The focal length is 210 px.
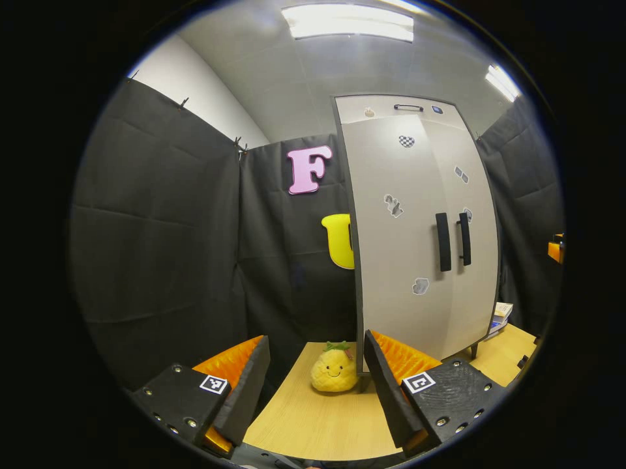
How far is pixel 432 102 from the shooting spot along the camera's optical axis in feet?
1.86

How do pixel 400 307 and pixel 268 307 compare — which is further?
pixel 268 307

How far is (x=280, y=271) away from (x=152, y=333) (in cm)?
91.6

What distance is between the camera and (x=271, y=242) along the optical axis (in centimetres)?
134.6

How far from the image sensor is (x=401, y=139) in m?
0.53

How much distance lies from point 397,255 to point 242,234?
117.7 cm

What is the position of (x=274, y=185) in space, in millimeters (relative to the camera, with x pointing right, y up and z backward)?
(-267, 385, -1378)

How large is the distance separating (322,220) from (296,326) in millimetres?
808

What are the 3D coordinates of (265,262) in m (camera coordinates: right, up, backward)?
(-0.321, -0.215, -1.351)

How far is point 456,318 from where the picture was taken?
505mm

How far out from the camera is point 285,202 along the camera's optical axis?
1350 mm

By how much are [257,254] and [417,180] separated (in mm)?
1142

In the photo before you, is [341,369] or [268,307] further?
[268,307]

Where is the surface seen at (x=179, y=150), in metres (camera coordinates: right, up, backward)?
(-0.841, 0.604, -1.013)

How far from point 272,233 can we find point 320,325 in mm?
755

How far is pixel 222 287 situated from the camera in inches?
49.81

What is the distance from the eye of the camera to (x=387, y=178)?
0.53 metres

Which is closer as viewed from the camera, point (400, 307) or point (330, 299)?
point (400, 307)

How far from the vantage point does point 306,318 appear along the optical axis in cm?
124.8

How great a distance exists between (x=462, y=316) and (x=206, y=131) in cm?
189.1

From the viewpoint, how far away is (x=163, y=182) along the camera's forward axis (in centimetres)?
92.2
